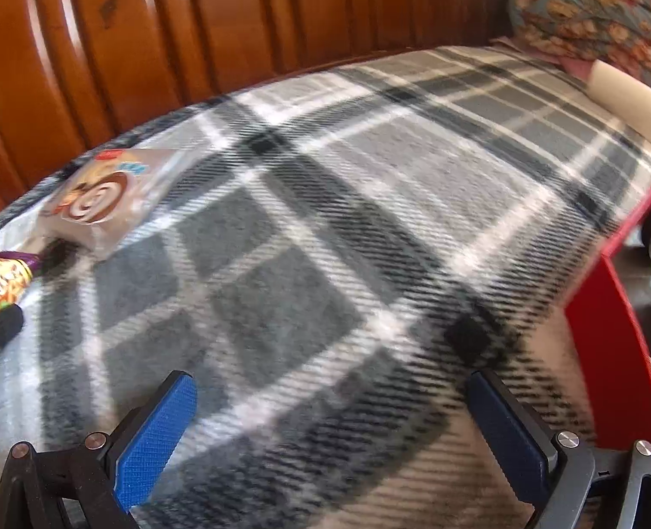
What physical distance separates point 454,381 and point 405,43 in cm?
51.5

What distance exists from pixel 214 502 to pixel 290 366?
2.59 inches

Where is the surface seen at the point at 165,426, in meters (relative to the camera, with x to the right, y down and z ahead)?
(-0.053, 0.053, 0.074)

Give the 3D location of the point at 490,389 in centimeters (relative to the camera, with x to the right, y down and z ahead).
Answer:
(5.6, 4.2, 7.9)

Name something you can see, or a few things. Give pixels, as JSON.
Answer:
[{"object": "red container", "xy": [608, 329]}, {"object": "snack bag", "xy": [6, 282]}, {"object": "cake packet", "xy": [101, 196]}, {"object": "bare blanket", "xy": [290, 243]}]

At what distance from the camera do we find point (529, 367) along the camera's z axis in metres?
0.093

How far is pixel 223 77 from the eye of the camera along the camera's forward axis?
281 millimetres

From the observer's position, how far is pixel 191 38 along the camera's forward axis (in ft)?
0.746

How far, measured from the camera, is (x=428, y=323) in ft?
0.376

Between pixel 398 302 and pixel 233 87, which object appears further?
pixel 233 87

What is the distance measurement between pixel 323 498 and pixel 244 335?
76 millimetres

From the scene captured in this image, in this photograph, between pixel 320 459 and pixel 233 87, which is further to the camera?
pixel 233 87

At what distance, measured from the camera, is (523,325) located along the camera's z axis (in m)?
0.106

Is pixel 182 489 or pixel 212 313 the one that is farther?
pixel 212 313

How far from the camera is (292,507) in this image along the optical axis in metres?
0.073

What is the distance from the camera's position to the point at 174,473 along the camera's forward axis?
81 mm

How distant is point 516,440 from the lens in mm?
59

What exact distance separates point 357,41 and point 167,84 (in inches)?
10.80
